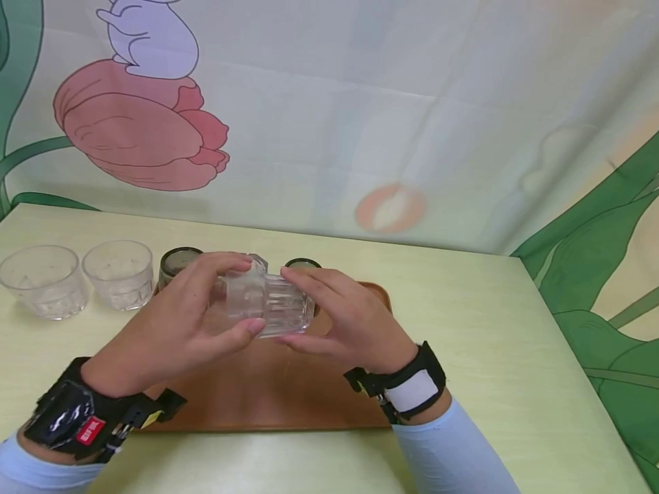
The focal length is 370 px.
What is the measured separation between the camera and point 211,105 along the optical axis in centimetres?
53.2

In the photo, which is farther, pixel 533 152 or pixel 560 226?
pixel 560 226

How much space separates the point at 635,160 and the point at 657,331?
29.5cm

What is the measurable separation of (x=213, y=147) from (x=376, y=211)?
0.321m

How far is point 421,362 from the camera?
14.48 inches

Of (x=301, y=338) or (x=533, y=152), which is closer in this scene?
(x=301, y=338)

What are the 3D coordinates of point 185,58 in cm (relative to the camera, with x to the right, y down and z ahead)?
(-18.6, -27.1, 48.3)

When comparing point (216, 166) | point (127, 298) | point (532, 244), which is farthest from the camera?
point (532, 244)

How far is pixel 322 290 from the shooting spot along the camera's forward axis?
1.160ft

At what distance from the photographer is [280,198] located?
26.01 inches

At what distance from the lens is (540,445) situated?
0.521 m

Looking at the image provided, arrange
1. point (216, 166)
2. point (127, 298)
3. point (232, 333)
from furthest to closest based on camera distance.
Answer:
point (216, 166) > point (127, 298) > point (232, 333)

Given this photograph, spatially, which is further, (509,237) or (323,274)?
(509,237)

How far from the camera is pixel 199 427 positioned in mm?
454

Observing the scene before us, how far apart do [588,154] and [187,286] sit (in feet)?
2.218

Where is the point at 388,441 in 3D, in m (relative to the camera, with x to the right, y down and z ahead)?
(0.078, 0.285, 0.480)

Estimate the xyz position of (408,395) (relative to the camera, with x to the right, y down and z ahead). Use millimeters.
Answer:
(77, 162, 357)

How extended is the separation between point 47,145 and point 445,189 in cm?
66.3

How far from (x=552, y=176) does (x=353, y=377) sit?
0.562m

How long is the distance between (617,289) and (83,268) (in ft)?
2.605

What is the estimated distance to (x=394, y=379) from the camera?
14.21 inches

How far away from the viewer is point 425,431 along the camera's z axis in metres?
0.371

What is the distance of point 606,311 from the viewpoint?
584 millimetres
